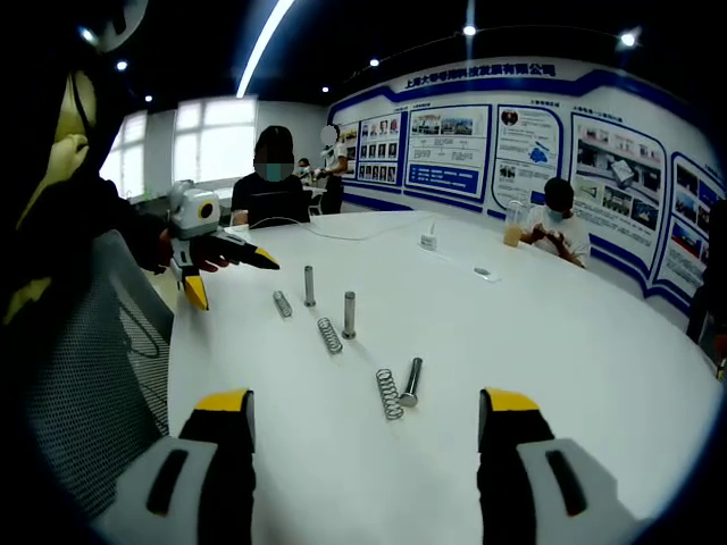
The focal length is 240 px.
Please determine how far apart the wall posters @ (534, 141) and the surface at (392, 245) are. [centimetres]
About 193 centimeters.
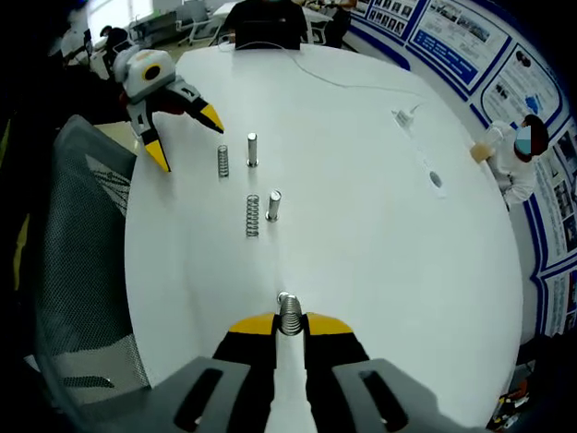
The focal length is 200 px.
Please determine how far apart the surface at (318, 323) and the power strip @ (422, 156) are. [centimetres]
About 45 centimeters.
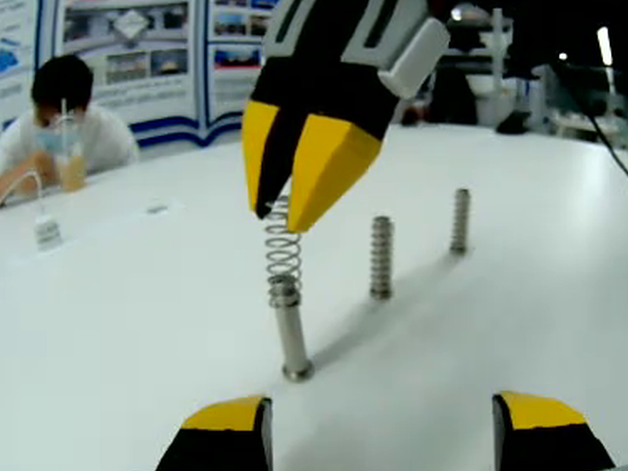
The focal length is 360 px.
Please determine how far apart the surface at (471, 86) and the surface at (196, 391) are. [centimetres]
About 237 centimeters.
